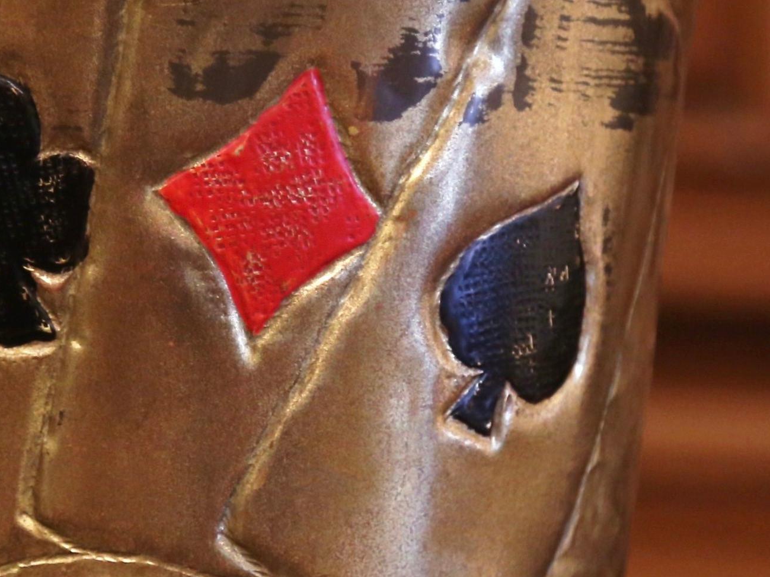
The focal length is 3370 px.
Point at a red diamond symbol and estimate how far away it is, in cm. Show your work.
Location: (275, 201)
Opposite edges: (238, 312), (316, 69)
Apparent size = sqrt((316 - 238)^2 + (312 - 69)^2) = 255 px
Real size ≈ 4.6 cm
Distance from the camera = focal length * real size / apparent size = 3370 * 4.6 / 255 = 60.8 cm
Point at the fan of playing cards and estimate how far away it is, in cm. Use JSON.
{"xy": [182, 216], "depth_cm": 60.5}
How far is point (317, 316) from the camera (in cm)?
60.9
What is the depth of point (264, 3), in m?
0.599
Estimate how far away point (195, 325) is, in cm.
60.8
